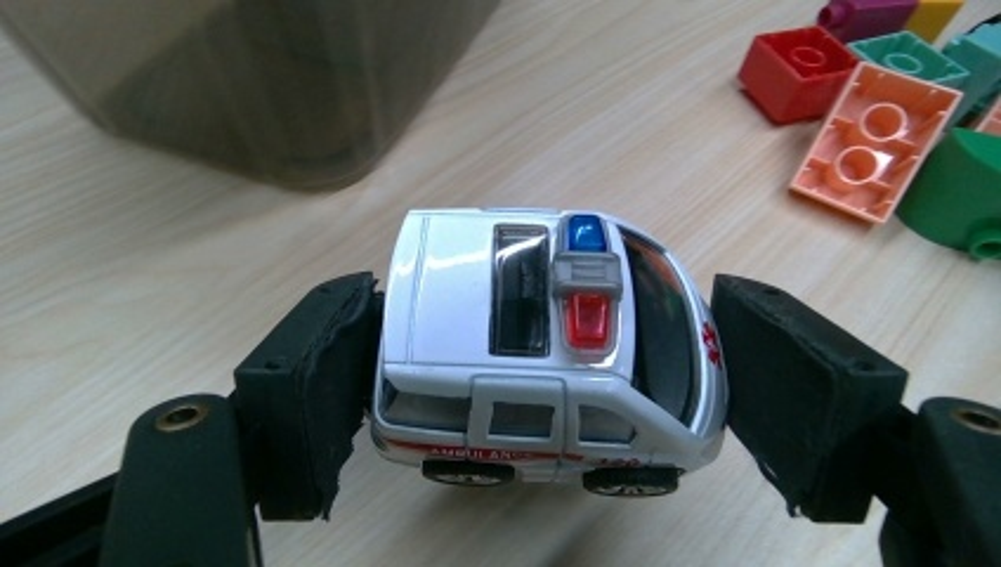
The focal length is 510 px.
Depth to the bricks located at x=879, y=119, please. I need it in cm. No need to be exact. 18 cm
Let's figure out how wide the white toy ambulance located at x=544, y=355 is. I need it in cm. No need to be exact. 5 cm
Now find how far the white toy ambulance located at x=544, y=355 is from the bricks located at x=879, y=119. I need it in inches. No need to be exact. 7 in
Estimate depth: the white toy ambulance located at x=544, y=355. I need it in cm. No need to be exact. 7 cm
